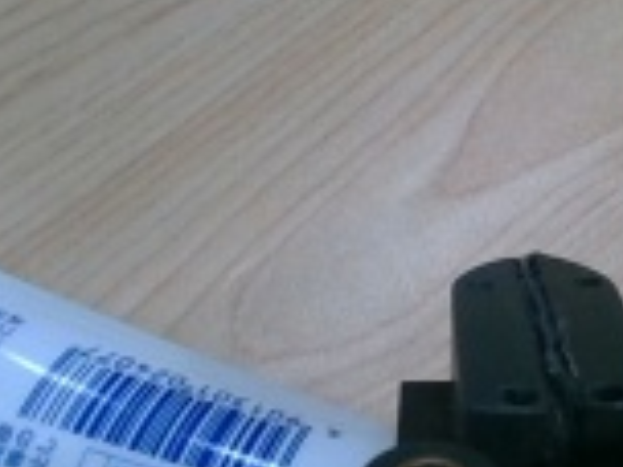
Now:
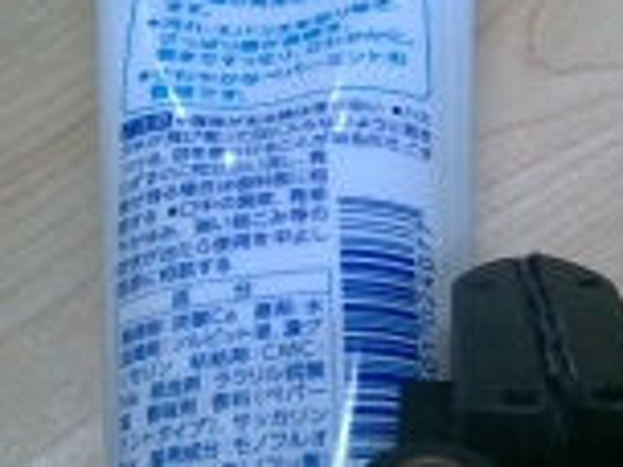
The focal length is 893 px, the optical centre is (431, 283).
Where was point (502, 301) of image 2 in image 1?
on the gripper
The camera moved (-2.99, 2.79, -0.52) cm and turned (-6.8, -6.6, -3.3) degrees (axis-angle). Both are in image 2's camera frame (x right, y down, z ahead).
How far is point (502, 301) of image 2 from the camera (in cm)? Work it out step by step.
In image 1: it moves with the camera, so can't triangulate
Depth by eye ~ 9.6 cm
